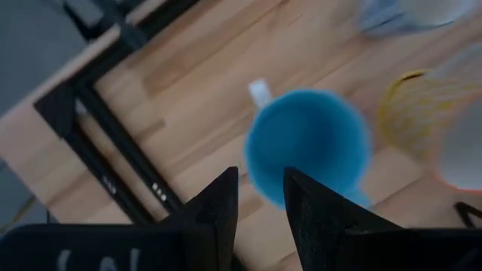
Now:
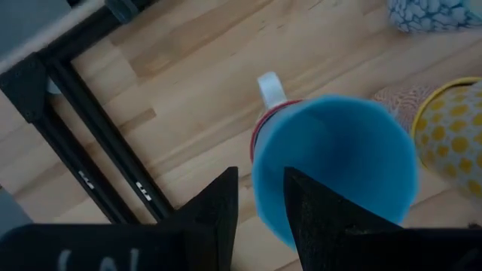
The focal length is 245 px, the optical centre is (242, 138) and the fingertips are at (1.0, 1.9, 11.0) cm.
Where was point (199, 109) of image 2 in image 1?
[203, 116]
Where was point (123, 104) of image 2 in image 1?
[137, 117]
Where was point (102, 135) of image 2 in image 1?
[121, 145]
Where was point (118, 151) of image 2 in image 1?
[136, 158]
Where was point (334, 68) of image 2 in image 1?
[315, 72]
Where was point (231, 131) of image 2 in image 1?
[231, 134]
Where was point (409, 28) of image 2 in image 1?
[374, 35]
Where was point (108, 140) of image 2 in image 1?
[127, 149]
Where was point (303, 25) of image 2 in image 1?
[285, 39]
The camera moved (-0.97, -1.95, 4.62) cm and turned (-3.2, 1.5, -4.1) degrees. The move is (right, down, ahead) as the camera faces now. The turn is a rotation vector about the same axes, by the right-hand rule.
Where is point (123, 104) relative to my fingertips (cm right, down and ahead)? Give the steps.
In image 1: (137, 117)
Lens distortion: small
Without the rotation = (137, 117) rotated by (3.2, -1.5, 4.1) degrees = (131, 95)
Disparity in y = 95 - 104 = -9 px, too small to triangulate
Depth ≈ 30.9 cm
Right of the camera = (x - centre x) × depth / focal length = (123 - 242) × 30.9 / 245 = -15.0 cm
Down from the camera = (y - centre y) × depth / focal length = (104 - 138) × 30.9 / 245 = -4.3 cm
From the fingertips = (right, down, depth) - fingertips = (-15.0, -4.3, 30.9) - (1.0, 1.9, 11.0) = (-16.0, -6.2, 19.9) cm
Between the fingers? no
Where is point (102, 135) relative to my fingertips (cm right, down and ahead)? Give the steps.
In image 1: (121, 145)
Lens distortion: small
Without the rotation = (121, 145) rotated by (3.2, -1.5, 4.1) degrees = (113, 122)
Disparity in y = 122 - 135 = -13 px
Pixels from centre = 122 - 138 = -16 px
Depth = (focal length × move down - pixels from centre × move ahead) / disparity = (245 × (-1.95) - (-16) × 4.62) / (-13) = (-477.75 - (-73.92)) / (-13) = -403.83 / (-13) = 31.1 cm
Right of the camera ≈ -18.0 cm
Down from the camera ≈ -0.3 cm
From the fingertips = (right, down, depth) - fingertips = (-18.0, -0.3, 31.1) - (1.0, 1.9, 11.0) = (-19.0, -2.2, 20.1) cm
Between the fingers? no
